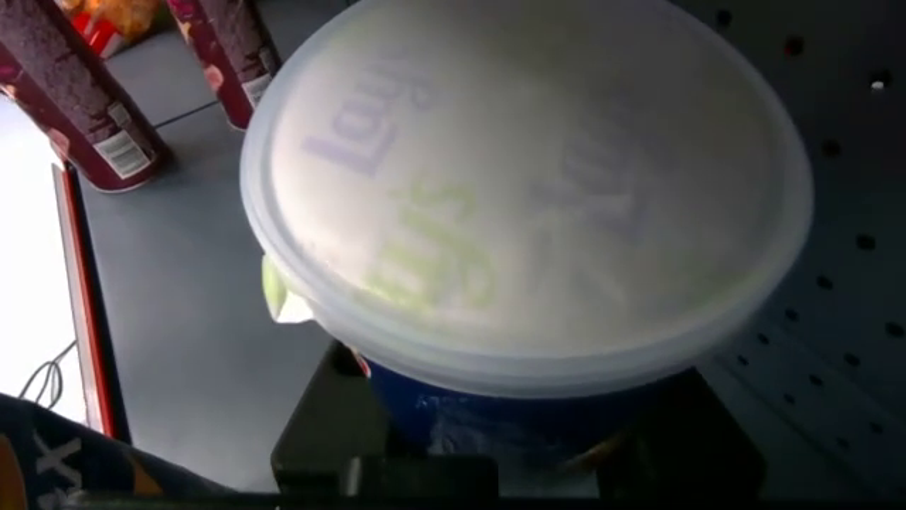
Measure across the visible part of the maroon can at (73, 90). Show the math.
Physical size ≈ 6.0 cm
Endpoints: (35, 121), (104, 66)
Apparent size = √((104 - 35)² + (121 - 66)²) = 88 px
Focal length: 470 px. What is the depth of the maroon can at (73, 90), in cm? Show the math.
Distance from the camera = focal length × physical size / apparent size = 470 × 6.0 / 88 = 32.0 cm
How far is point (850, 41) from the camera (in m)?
0.14
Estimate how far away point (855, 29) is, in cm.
14.0
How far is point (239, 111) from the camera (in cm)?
39.7
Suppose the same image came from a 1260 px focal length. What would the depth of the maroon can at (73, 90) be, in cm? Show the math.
Distance from the camera = focal length × physical size / apparent size = 1260 × 6.0 / 88 = 85.9 cm
